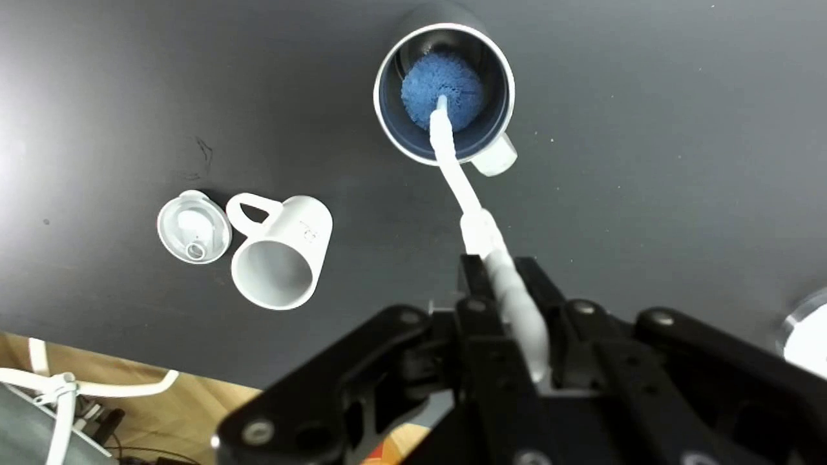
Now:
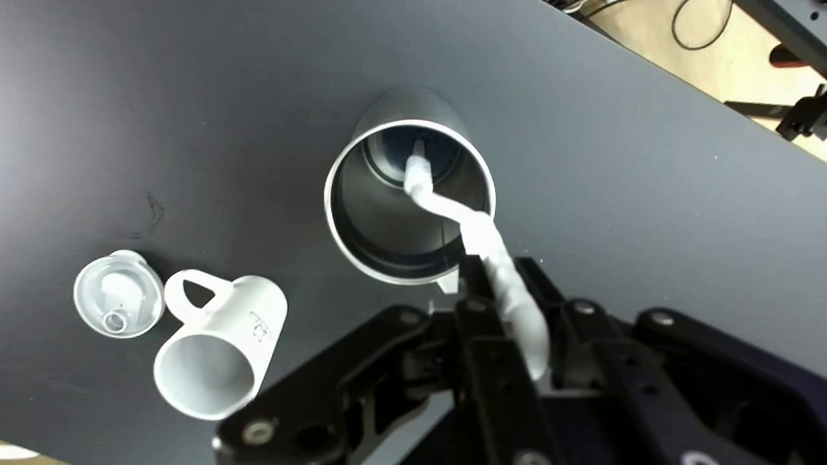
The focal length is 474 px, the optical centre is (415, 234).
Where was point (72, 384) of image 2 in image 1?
[175, 309]
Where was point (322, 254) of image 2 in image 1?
[353, 166]
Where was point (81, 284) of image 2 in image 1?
[162, 223]
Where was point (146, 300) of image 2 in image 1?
[215, 230]
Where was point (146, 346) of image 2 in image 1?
[225, 269]
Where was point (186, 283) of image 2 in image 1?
[242, 205]
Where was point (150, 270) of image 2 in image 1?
[214, 204]
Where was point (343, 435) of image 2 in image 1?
on the gripper
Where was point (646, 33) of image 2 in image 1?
out of view
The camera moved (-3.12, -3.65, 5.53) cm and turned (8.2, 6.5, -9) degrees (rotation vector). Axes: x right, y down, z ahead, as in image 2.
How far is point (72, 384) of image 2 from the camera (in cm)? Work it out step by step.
Same point in image 1: (175, 309)
Lens distortion: small
Corrected for the turn = (175, 309) rotated by (-8.2, -6.5, 9) degrees = (79, 341)
Disparity in y = 341 - 384 = -43 px
Pixels from centre = 341 - 234 = 107 px
Depth = (focal length × move down - pixels from centre × move ahead) / disparity = (474 × (-3.65) - 107 × 5.53) / (-43) = (-1730.1 - 591.71) / (-43) = -2321.81 / (-43) = 54.0 cm
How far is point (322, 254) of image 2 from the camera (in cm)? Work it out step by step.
Same point in image 1: (353, 166)
Lens distortion: small
Corrected for the turn = (353, 166) rotated by (-8.2, -6.5, 9) degrees = (305, 220)
Disparity in y = 220 - 254 = -34 px
Pixels from centre = 220 - 234 = -14 px
Depth = (focal length × move down - pixels from centre × move ahead) / disparity = (474 × (-3.65) - (-14) × 5.53) / (-34) = (-1730.1 - (-77.42)) / (-34) = -1652.68 / (-34) = 48.6 cm
